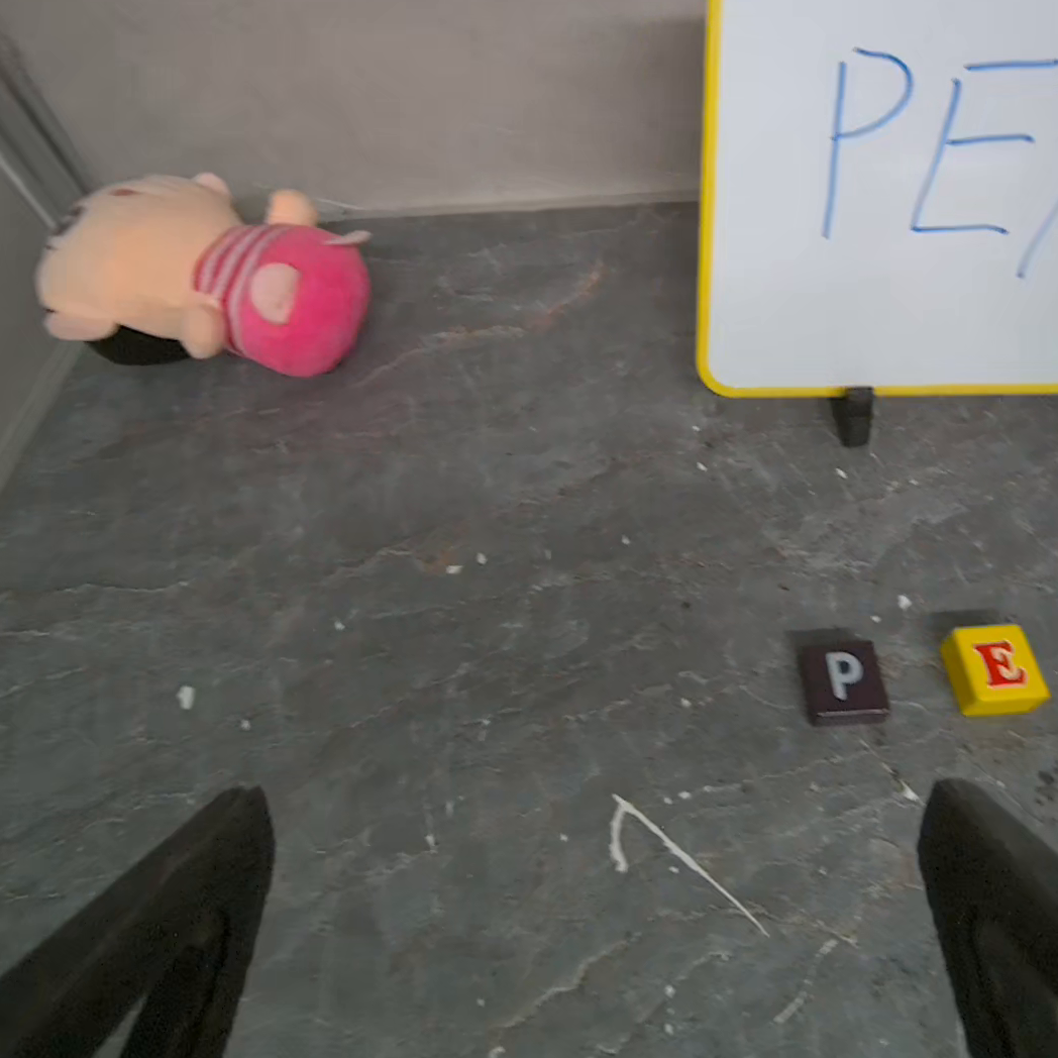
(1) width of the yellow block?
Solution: 0.034 m wide.
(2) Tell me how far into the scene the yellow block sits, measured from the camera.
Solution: That's 0.280 m.
